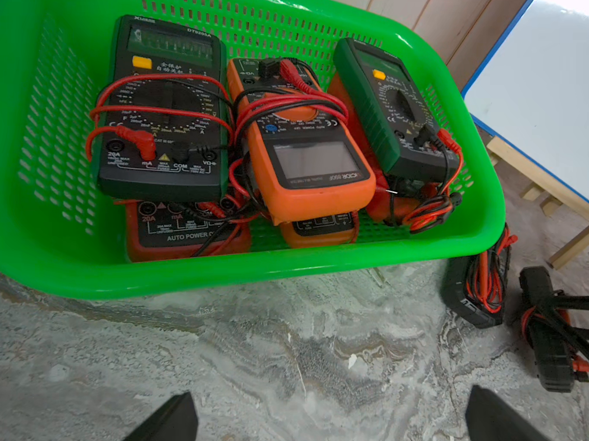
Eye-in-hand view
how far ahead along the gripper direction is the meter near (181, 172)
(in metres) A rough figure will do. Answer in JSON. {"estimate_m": 0.13}
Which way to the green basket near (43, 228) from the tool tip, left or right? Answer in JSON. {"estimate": "left"}
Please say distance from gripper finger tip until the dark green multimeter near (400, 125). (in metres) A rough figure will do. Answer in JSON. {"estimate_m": 0.22}
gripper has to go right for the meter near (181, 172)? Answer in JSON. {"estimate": false}
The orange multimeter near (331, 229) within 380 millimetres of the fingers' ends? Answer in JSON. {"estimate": true}
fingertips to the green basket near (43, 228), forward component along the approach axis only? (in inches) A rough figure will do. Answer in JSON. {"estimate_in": 3}
